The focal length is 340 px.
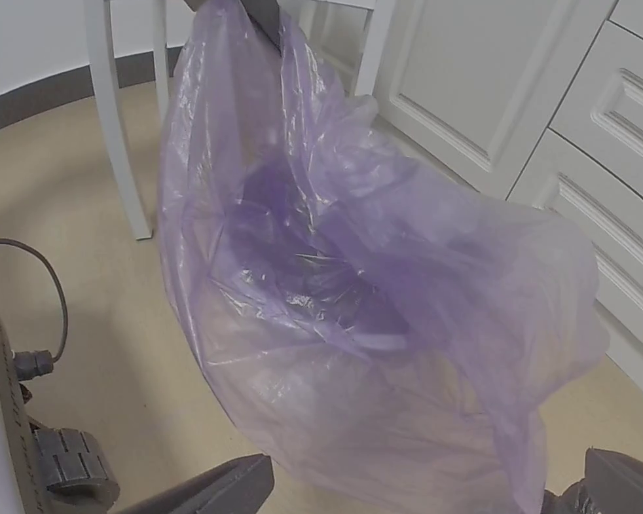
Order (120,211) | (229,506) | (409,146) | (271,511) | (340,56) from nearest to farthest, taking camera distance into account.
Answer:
(229,506), (271,511), (120,211), (409,146), (340,56)

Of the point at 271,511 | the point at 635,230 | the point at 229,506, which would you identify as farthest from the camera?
the point at 635,230

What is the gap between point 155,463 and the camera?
33.2 cm

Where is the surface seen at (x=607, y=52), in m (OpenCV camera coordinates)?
(0.356, -0.292, 0.312)

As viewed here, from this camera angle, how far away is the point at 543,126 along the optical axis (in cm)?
43.6

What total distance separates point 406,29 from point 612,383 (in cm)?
78.1

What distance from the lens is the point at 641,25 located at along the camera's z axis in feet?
0.849

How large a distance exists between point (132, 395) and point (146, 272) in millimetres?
190

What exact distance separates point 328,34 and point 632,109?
2.425ft

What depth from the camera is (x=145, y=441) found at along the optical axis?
34.8 cm

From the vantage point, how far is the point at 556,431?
362 mm

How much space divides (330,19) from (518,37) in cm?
52.8

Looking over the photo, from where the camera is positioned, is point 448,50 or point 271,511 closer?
point 271,511

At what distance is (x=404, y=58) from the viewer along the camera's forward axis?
63.7 centimetres

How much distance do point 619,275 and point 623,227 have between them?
81mm

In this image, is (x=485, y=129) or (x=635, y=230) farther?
(x=485, y=129)

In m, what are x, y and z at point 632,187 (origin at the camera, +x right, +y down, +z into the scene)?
(0.419, -0.110, 0.340)

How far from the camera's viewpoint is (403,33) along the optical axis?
0.616m

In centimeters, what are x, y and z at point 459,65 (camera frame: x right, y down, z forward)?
(22.7, -34.9, 53.3)

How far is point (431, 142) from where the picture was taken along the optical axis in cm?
65.5

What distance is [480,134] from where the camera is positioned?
547 millimetres

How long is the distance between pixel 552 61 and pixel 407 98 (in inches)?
12.83

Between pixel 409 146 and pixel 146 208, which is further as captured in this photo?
pixel 409 146
